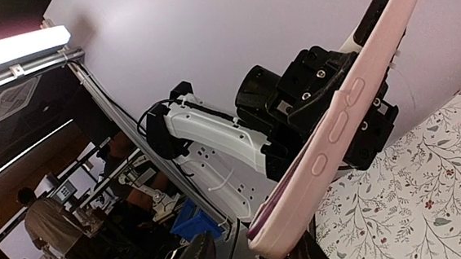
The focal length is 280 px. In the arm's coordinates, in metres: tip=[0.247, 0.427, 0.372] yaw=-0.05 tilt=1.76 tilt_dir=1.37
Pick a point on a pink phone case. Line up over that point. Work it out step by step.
Pink phone case: pixel (281, 221)
Going straight down, the gripper lands: below the image
Error right in the image ≈ 0.018 m
Error up in the image ≈ -0.009 m (measured in the arm's xy plane; from this camera angle, the point appears above the landing spot)
Image right, in the arm's axes = (cos(yaw), sin(yaw)) = (cos(-0.05), sin(-0.05)) = (0.999, -0.050)
Image up, in the arm's axes = (-sin(yaw), cos(yaw)) = (0.050, 0.999)
Move = error right * image right + error up * image up = 0.018 * (0.999, -0.050) + (-0.009) * (0.050, 0.999) = (0.018, -0.010) m
Target = tip + move = (0.247, 0.427) + (0.018, -0.010) = (0.265, 0.417) m
Length of the move = sqrt(0.018^2 + (-0.010)^2) = 0.021 m
Already lined up (within 0.02 m)? 0.021 >= 0.02, so no
